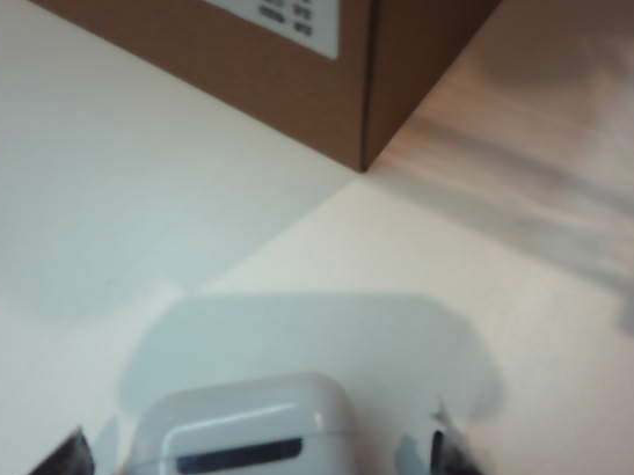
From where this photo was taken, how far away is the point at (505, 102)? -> About 16.2 cm.
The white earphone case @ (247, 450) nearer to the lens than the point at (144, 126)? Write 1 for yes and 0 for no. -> 1
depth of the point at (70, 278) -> About 13.7 cm.
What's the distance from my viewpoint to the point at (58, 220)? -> About 14.6 cm.
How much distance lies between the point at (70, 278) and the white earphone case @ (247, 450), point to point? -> About 6.5 cm.
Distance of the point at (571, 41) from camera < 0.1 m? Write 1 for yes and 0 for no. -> 0
